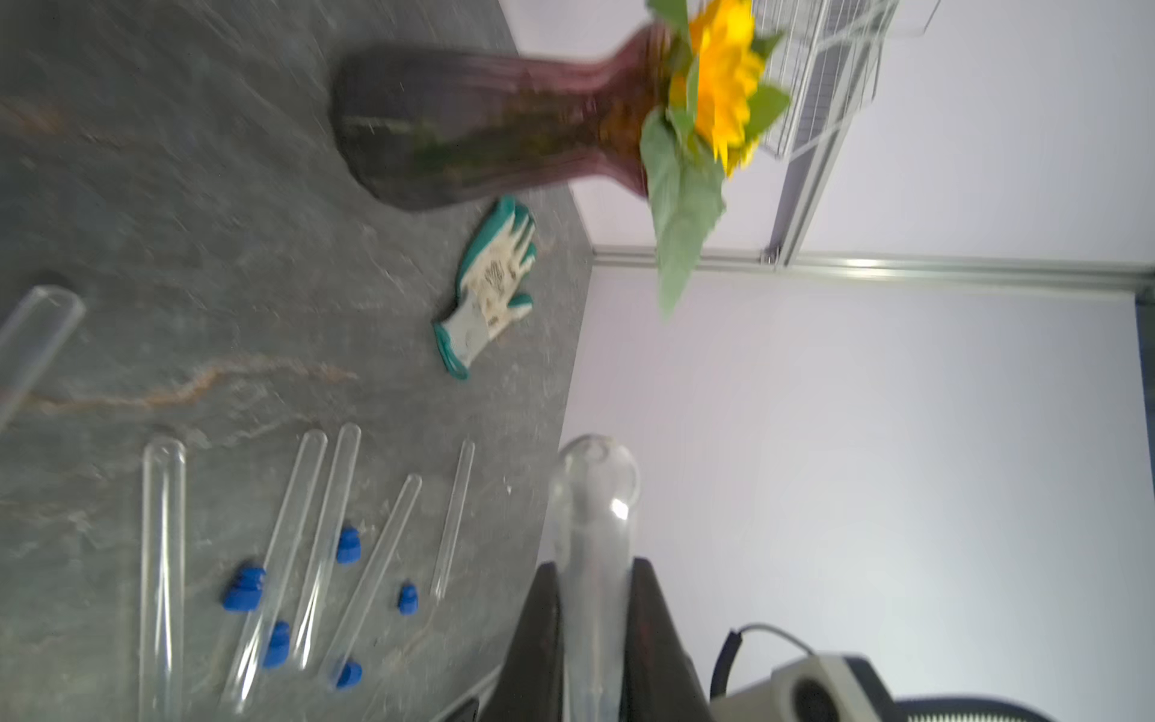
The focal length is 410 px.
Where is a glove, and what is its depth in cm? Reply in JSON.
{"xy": [503, 254], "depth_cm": 45.9}
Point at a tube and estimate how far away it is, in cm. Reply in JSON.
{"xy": [343, 467], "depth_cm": 29.6}
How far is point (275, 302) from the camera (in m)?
0.240
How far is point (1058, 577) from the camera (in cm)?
59.9
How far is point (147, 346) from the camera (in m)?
0.187
